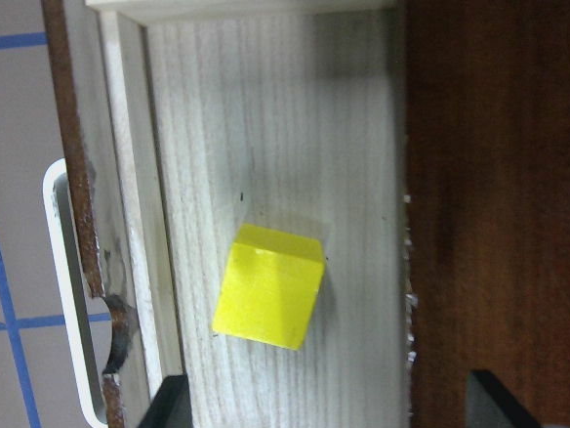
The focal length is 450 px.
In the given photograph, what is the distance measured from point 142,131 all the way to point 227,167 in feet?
0.17

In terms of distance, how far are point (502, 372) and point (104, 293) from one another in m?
0.19

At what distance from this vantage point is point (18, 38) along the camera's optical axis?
1.211 feet

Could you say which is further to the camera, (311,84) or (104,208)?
(311,84)

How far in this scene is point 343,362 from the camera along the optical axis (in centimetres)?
29.8

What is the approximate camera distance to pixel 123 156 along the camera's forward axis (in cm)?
23.0

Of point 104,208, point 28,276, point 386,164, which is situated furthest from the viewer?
point 28,276

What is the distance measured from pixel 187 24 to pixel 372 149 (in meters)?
0.13

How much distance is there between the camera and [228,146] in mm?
268

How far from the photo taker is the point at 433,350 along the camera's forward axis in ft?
0.65

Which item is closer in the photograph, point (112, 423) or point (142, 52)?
point (112, 423)

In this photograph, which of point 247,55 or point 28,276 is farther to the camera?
point 28,276

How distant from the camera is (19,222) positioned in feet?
1.30

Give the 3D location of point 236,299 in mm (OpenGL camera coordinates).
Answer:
(-25, -44, -233)

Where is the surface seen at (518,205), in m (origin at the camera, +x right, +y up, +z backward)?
(0.098, 0.003, -0.189)

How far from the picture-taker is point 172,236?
0.28 m

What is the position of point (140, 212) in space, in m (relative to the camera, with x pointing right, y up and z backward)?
(-0.075, 0.001, -0.236)

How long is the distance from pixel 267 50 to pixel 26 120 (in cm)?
24.1

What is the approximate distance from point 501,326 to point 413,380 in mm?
46

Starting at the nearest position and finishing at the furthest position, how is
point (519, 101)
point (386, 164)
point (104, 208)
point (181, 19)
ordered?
1. point (519, 101)
2. point (104, 208)
3. point (181, 19)
4. point (386, 164)

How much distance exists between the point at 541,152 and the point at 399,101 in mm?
62

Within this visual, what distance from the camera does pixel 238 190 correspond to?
0.27m

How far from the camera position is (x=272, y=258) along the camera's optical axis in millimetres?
230
